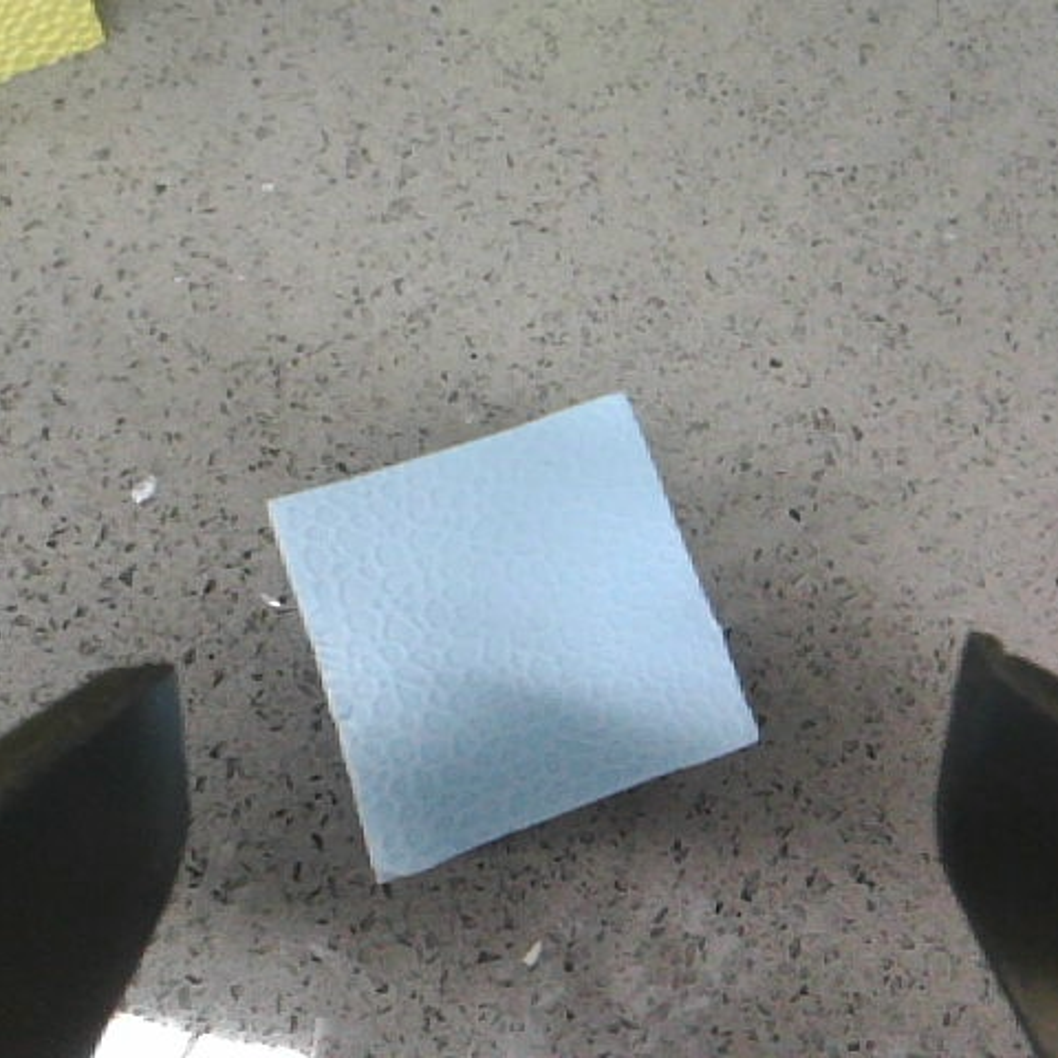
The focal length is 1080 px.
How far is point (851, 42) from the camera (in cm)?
27.9
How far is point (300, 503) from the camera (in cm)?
16.4
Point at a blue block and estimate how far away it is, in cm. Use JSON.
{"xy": [525, 662], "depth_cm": 16.2}
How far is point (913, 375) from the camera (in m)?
0.25
